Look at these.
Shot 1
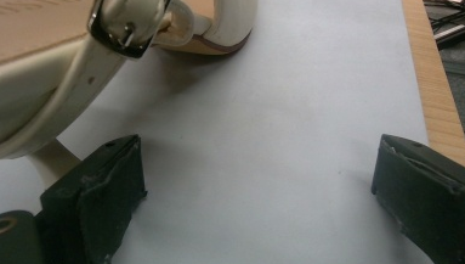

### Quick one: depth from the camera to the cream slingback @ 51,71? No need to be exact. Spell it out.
forty-nine millimetres

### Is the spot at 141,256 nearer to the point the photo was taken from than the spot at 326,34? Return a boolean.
true

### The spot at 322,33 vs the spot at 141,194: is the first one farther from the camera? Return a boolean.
true

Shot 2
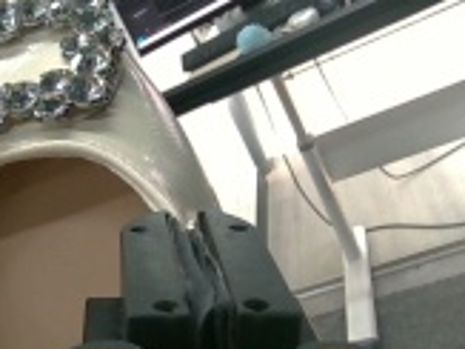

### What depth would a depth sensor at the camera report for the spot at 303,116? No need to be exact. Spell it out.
one thousand six hundred fifty-three millimetres

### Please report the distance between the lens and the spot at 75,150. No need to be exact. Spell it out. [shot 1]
one hundred eight millimetres

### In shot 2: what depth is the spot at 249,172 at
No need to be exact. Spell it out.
two thousand three hundred eighty-three millimetres

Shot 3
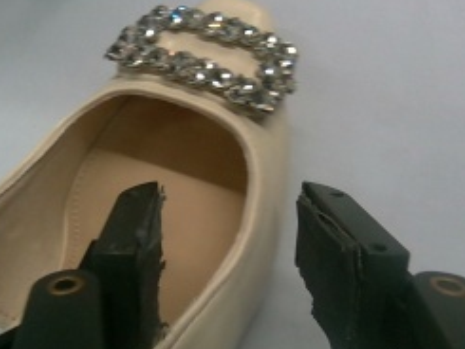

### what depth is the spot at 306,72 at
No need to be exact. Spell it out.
one hundred seventy-nine millimetres

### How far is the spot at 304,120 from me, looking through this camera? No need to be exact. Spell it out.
one hundred sixty-eight millimetres

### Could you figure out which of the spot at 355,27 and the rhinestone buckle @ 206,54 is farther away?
the spot at 355,27

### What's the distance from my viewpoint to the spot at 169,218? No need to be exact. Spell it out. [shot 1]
ninety-seven millimetres

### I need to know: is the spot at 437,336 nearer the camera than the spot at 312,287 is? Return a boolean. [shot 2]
true

